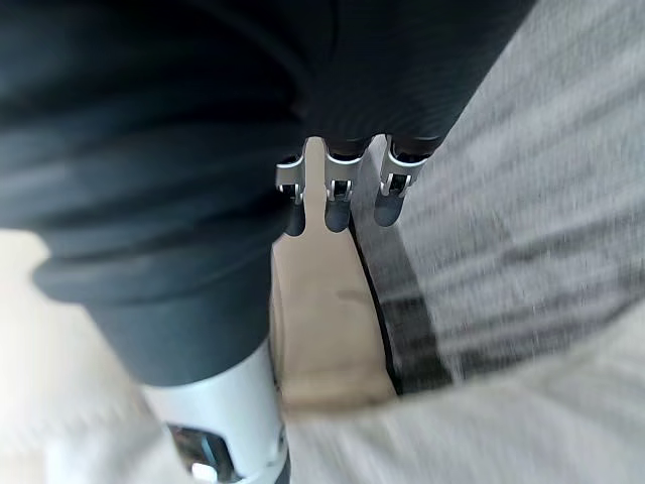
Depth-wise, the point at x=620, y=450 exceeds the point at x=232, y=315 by 16.8 centimetres.
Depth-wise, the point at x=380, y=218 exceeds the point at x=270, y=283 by 10.1 centimetres.
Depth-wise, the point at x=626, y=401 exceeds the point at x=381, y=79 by 16.8 centimetres.
